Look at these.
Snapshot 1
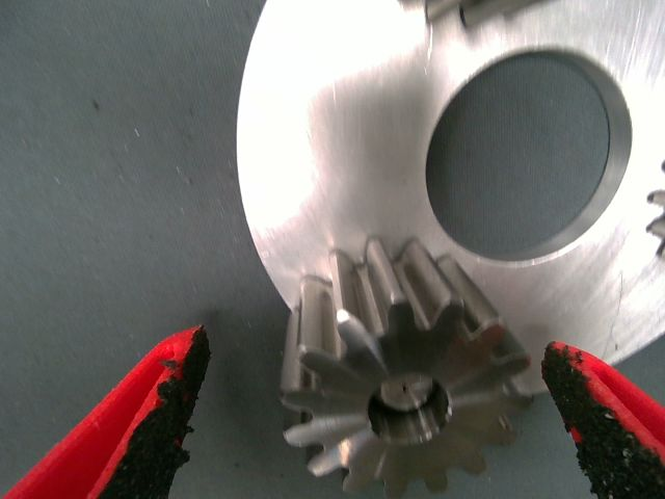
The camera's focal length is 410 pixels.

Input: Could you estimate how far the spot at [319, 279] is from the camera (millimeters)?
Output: Along the camera's viewing axis, the spot at [319, 279] is 103 mm out.
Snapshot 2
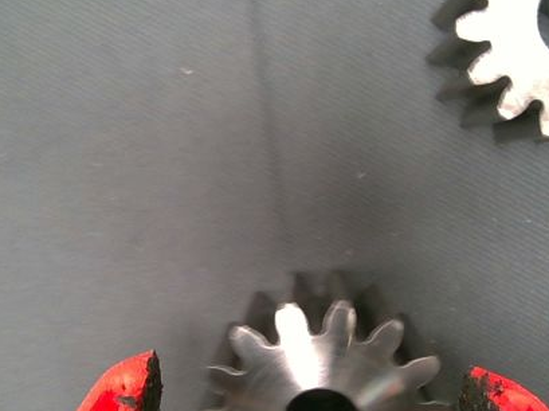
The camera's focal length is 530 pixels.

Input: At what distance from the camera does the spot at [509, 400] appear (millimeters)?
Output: From the lens, the spot at [509, 400] is about 79 mm away.
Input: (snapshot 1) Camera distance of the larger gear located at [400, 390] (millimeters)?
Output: The camera depth at the larger gear located at [400, 390] is 85 mm.
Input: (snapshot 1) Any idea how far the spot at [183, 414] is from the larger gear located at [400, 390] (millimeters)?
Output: The estimated distance from the larger gear located at [400, 390] to the spot at [183, 414] is 44 mm.
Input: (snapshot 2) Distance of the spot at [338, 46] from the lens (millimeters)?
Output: Seen from the camera, the spot at [338, 46] lies at a depth of 127 mm.
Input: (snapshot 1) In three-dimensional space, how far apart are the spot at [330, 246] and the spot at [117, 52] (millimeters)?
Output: The direct distance between the spot at [330, 246] and the spot at [117, 52] works out to 65 mm.
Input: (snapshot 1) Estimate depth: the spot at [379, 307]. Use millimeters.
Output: In camera coordinates, the spot at [379, 307] has a depth of 78 mm.
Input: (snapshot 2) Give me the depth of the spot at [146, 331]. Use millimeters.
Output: The camera is separated from the spot at [146, 331] by 136 mm.
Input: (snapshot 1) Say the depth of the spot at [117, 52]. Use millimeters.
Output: The spot at [117, 52] lies at roughly 89 mm from the camera.
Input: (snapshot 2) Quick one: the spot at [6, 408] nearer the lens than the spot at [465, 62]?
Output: no
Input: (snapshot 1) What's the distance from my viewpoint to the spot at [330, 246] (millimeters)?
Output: The spot at [330, 246] lies at roughly 101 mm from the camera.
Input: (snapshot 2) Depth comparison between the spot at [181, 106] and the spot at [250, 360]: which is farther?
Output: Of the spot at [181, 106] and the spot at [250, 360], the camera is farther from the spot at [181, 106].
